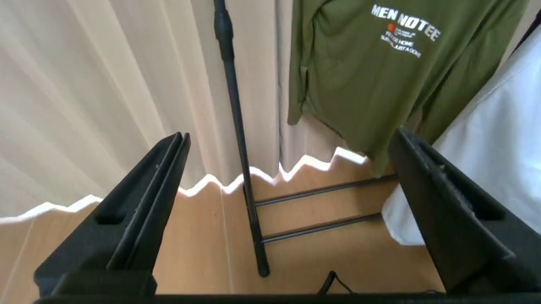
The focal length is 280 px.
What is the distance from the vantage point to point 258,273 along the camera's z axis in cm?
100.7

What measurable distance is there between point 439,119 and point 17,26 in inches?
35.69

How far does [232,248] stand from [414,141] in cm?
101.8

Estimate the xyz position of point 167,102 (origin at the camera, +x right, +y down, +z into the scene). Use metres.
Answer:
(-0.311, -0.155, 0.865)

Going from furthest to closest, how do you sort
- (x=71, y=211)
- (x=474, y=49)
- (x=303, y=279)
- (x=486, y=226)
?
(x=71, y=211)
(x=303, y=279)
(x=474, y=49)
(x=486, y=226)

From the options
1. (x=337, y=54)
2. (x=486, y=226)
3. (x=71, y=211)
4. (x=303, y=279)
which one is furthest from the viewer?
(x=71, y=211)

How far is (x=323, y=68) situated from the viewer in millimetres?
735

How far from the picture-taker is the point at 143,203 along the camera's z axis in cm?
11.3

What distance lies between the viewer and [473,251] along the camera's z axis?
9.8 cm

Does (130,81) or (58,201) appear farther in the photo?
(58,201)

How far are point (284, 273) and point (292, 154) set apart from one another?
45.9cm

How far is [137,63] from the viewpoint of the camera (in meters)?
0.721

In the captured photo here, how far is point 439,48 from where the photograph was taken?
1.423ft

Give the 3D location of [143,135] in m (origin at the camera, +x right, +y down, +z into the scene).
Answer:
(-0.456, -0.061, 1.015)

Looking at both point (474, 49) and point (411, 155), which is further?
point (474, 49)

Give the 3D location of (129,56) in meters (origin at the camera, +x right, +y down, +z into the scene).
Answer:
(-0.352, -0.247, 0.706)

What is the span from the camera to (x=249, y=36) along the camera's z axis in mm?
750

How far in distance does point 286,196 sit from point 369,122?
617mm

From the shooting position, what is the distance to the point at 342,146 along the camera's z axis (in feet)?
3.958

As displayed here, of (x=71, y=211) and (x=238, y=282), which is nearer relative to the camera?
(x=238, y=282)

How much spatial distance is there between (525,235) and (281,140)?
99.2cm

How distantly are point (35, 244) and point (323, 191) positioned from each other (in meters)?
1.223

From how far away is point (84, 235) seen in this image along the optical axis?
0.333 ft
